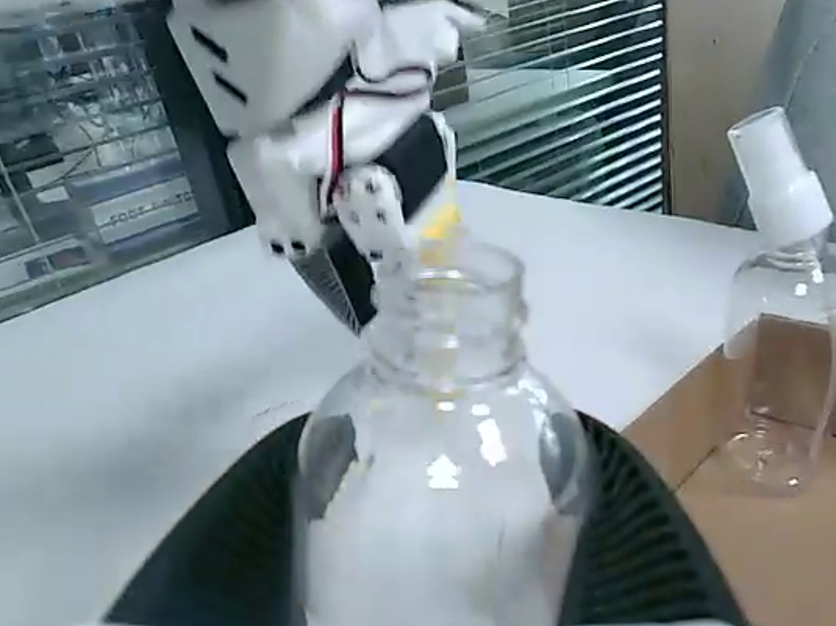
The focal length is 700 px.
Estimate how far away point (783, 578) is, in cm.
25.3
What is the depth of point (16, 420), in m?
0.450
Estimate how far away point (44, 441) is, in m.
0.422
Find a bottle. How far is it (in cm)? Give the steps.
Pixel: (791, 291)
Endpoints: (785, 494), (793, 135)
Size in pixels = sqrt((793 - 785)^2 + (494 - 135)^2) = 359 px
True size: about 13.8 cm
Depth = focal length * true size / size in pixels = 700 * 13.8 / 359 = 26.9 cm
